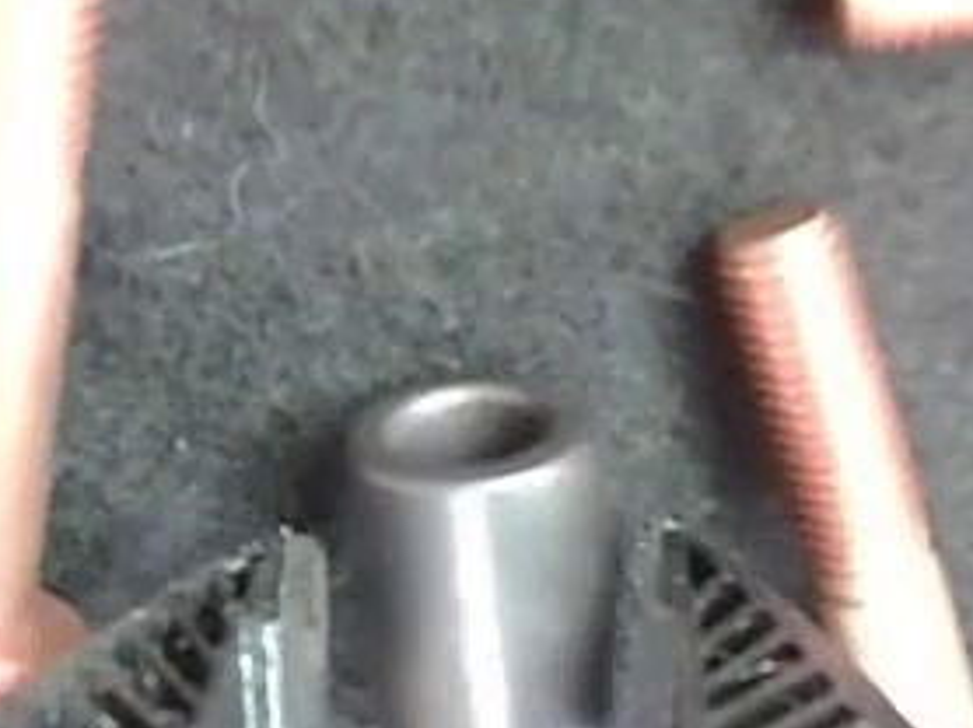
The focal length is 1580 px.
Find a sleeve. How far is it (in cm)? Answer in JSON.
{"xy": [481, 701], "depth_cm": 12.0}
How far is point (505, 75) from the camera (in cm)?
12.7
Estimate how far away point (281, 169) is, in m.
0.130
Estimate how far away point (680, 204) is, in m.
0.132
